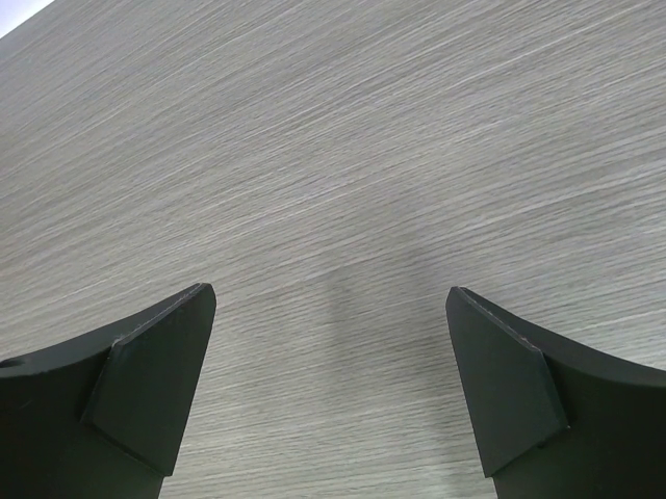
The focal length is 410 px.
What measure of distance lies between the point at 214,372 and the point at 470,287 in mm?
170

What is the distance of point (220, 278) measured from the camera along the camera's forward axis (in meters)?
0.28

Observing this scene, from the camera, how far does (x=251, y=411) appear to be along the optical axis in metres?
0.25

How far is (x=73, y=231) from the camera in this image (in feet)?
1.17

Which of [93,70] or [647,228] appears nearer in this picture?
[647,228]

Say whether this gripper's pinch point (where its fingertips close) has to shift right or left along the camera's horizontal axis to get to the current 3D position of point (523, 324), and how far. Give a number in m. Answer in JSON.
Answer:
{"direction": "right", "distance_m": 0.053}

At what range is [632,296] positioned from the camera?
186 mm

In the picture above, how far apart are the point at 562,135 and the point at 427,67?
0.306ft

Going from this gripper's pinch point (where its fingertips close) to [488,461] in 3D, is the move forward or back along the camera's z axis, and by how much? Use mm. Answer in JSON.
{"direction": "back", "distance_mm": 39}

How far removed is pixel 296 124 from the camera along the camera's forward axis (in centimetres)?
28.8

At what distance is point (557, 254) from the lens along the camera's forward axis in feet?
0.67

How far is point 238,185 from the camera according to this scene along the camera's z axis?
0.29m

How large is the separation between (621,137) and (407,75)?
5.00 inches

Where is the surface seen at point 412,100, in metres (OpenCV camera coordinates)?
(0.049, -0.094, 0.256)

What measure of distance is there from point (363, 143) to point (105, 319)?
0.24 meters

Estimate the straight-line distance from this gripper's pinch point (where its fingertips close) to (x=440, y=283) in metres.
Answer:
0.10

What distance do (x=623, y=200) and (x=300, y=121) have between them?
0.656 ft

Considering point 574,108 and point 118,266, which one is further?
point 118,266

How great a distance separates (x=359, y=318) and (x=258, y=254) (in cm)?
8.4

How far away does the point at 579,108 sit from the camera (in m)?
0.21

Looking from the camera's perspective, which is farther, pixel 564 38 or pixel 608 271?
pixel 564 38

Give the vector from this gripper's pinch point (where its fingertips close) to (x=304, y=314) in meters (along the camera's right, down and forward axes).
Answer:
(-0.016, 0.022, 0.101)

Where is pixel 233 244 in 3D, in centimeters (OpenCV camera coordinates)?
(-7.0, -0.3, 28.5)

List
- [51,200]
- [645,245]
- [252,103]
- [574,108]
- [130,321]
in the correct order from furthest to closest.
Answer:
[51,200], [252,103], [574,108], [645,245], [130,321]

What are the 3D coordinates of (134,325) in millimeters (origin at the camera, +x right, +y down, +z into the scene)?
(-50, 19, 102)

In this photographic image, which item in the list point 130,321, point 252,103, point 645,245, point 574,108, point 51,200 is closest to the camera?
point 130,321

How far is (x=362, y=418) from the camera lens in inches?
8.74
